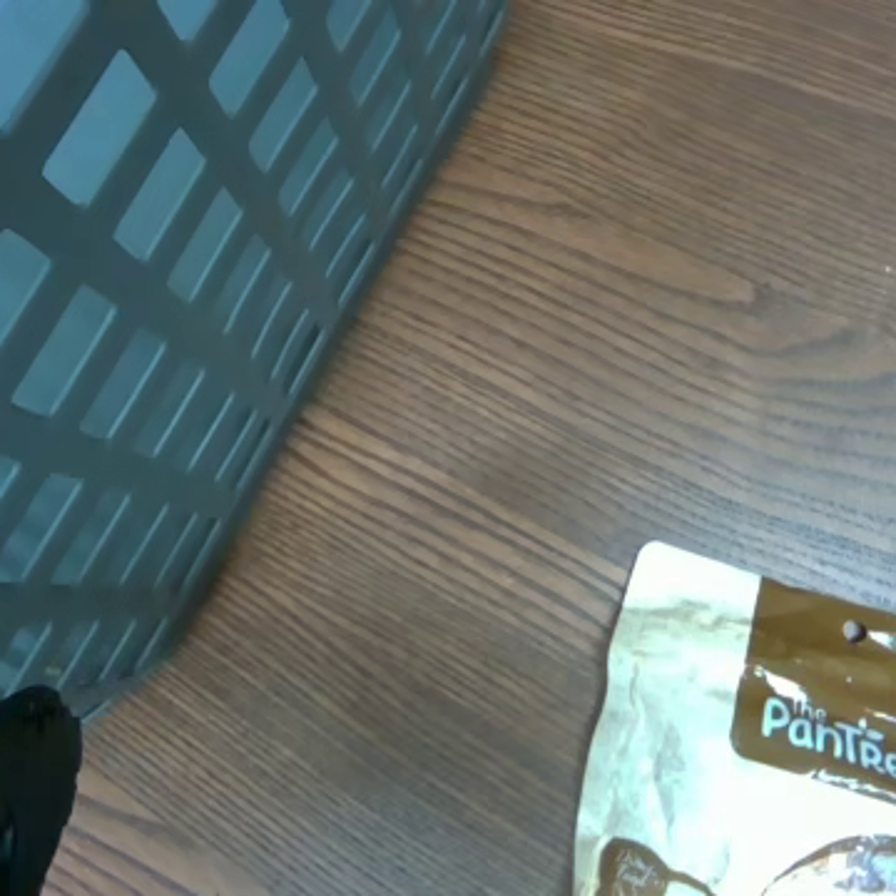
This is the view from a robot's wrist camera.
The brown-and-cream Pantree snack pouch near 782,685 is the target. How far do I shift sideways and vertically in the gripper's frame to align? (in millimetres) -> right: 96mm; down: 114mm
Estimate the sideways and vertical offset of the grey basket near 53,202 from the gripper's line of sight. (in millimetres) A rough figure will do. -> left: 75mm; up: 50mm
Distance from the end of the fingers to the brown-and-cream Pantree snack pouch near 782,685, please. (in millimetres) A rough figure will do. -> approximately 200mm
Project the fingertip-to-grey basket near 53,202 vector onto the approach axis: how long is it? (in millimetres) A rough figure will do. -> approximately 73mm
